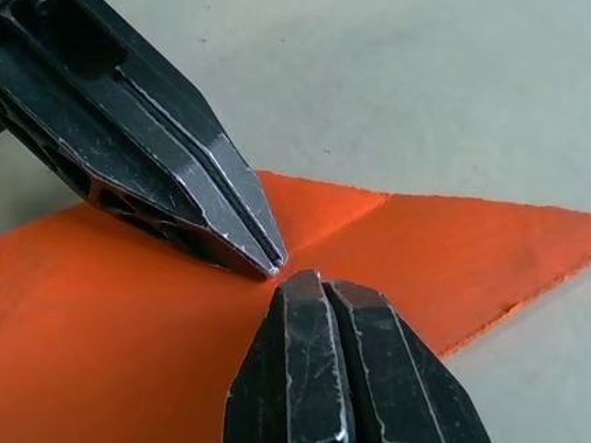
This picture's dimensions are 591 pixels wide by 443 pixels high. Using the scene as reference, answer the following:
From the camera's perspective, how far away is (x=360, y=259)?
0.116 m

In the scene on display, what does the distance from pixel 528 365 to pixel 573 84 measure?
86 mm

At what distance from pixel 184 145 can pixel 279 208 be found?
0.099ft

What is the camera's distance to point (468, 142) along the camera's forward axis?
13.8 cm

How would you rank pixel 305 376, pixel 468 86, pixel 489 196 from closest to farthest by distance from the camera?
pixel 305 376
pixel 489 196
pixel 468 86

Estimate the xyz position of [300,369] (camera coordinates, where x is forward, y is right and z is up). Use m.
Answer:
(0.066, 0.001, -0.018)

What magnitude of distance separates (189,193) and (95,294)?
0.033 m

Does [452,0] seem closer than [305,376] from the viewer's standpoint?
No

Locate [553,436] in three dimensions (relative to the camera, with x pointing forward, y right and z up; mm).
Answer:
(96, 47, -39)

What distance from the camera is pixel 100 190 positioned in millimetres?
109

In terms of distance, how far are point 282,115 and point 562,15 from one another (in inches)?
3.70

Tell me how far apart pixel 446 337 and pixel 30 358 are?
0.083 metres

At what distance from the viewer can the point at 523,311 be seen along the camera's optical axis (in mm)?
107

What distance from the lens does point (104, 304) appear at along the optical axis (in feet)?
0.372

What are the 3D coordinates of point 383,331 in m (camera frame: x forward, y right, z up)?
(0.074, 0.012, -0.015)

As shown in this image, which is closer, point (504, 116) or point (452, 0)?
point (504, 116)

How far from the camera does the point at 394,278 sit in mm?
111

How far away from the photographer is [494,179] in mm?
129

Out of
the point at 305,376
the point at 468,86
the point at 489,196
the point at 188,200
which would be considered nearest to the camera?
the point at 305,376

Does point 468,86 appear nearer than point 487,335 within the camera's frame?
No

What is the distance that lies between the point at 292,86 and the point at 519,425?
10.9 cm

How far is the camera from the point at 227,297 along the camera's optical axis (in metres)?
0.113

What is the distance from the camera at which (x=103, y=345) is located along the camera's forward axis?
0.357 feet
